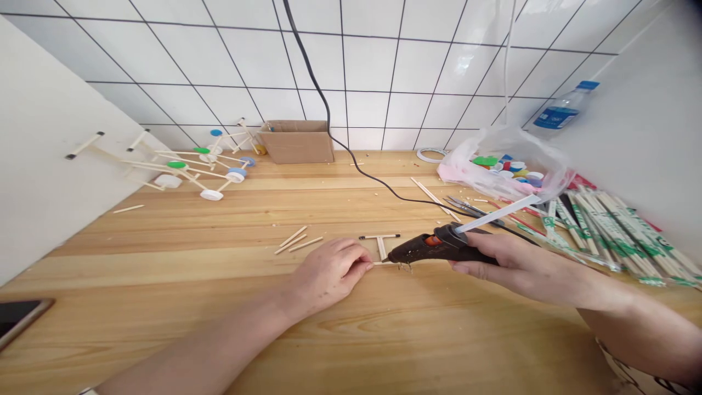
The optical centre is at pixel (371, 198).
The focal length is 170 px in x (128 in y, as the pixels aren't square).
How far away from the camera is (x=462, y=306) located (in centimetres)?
21.1

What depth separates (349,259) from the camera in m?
0.200

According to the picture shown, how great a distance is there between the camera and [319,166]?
43.5 centimetres

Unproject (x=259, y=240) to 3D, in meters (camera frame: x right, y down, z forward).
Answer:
(-0.175, 0.088, 0.268)

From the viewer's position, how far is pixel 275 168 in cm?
42.0

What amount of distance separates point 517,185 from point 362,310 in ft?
1.332

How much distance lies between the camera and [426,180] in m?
0.410

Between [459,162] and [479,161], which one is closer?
[459,162]

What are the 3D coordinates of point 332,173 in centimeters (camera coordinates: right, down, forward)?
(-9.4, -7.8, 41.7)

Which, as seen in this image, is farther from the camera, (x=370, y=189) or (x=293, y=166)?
(x=293, y=166)

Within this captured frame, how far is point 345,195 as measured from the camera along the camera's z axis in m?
0.358

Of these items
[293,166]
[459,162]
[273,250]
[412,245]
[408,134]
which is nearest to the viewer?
[412,245]

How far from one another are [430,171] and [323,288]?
1.291ft

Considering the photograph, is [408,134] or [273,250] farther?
[408,134]

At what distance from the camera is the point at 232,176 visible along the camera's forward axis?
35.6 cm

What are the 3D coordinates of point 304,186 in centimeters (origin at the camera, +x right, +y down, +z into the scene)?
(-14.5, -3.1, 37.6)

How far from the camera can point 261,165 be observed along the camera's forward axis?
0.426m

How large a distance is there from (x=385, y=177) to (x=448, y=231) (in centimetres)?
26.8

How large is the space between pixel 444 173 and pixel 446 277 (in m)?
0.281

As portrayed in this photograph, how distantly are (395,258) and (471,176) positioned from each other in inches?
11.56

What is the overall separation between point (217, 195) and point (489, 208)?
526mm

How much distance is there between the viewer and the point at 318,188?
37.5 cm

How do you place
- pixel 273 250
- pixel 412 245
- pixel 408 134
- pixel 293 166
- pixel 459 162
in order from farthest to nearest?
pixel 408 134, pixel 293 166, pixel 459 162, pixel 273 250, pixel 412 245
